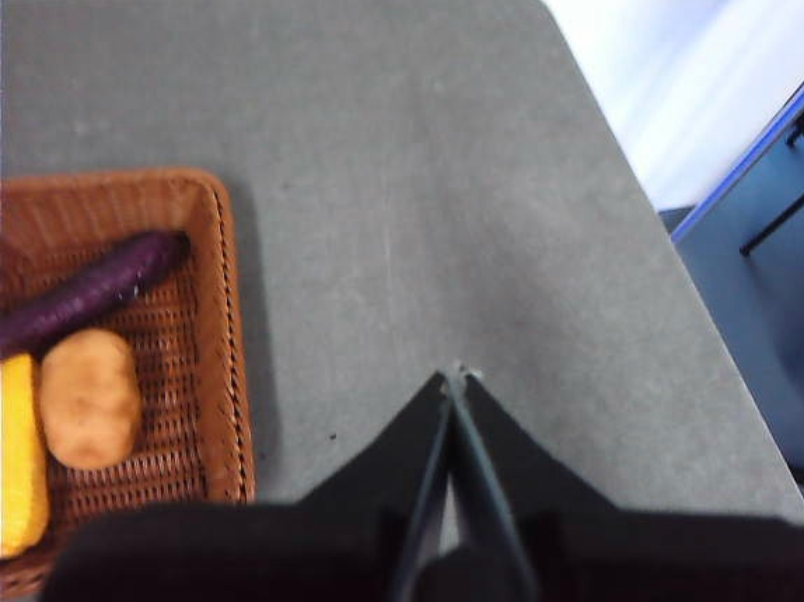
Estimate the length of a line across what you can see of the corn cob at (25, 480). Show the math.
True size ≈ 12.4 cm
Edges: (25, 354), (25, 550)
Apparent size = 550 − 354 = 196 px
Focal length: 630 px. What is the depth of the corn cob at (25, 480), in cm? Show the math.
Distance from the camera = focal length × true size ÷ apparent size = 630 × 12.4 ÷ 196 = 39.9 cm
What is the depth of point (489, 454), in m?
0.092
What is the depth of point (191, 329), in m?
0.498
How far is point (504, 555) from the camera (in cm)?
7.9
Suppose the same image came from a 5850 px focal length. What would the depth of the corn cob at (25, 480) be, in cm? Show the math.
Distance from the camera = focal length × true size ÷ apparent size = 5850 × 12.4 ÷ 196 = 370.1 cm
